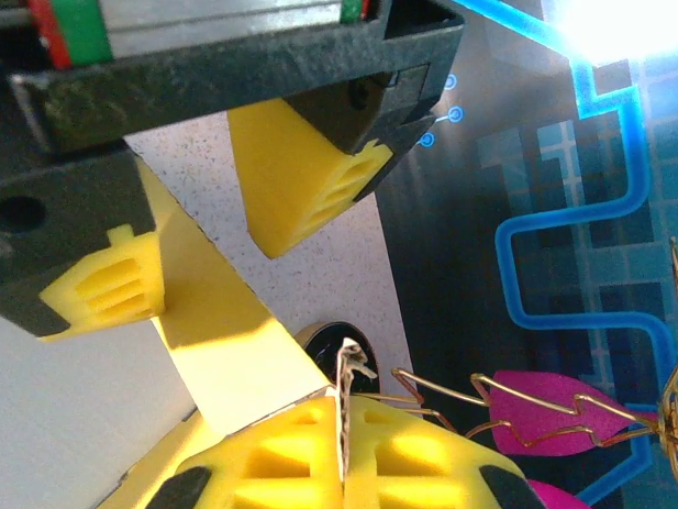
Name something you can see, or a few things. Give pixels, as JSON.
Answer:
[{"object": "paper box", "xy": [237, 343]}]

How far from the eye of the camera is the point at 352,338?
1.509ft

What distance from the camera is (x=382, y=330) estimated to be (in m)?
0.548

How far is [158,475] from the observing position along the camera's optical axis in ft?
0.864

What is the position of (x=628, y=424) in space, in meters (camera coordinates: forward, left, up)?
(0.384, -0.261, -0.154)

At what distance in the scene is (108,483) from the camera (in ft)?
0.883

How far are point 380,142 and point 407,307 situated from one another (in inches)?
20.10

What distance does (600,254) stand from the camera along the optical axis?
17.44 inches

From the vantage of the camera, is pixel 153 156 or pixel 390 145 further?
pixel 153 156

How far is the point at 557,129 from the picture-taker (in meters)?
0.441

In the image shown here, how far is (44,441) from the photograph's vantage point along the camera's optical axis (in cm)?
24.5

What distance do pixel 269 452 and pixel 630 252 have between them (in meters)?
0.469

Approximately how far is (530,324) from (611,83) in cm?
26.4

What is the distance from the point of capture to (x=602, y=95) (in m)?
0.413

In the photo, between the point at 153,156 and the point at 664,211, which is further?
the point at 664,211

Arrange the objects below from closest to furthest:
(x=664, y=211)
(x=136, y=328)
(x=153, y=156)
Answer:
(x=136, y=328) < (x=153, y=156) < (x=664, y=211)

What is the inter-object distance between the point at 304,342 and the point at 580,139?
34.0 cm

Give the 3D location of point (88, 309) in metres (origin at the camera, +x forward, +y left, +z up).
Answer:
(0.080, 0.047, -0.010)
